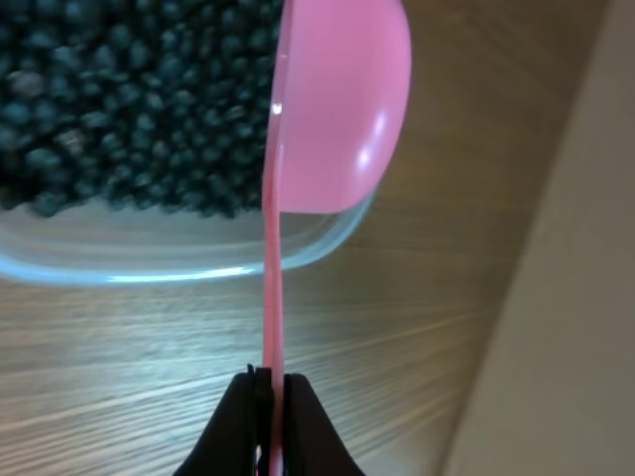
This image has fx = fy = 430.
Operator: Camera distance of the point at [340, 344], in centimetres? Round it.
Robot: About 34 cm.
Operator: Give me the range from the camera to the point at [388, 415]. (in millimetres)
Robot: The depth is 439 mm.
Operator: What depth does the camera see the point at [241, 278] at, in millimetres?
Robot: The point at [241, 278] sits about 251 mm away.
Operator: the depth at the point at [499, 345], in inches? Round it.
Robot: I'd estimate 22 in.
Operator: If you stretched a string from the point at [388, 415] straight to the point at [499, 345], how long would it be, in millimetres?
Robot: 199 mm or so.
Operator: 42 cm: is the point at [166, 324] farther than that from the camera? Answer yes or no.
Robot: no
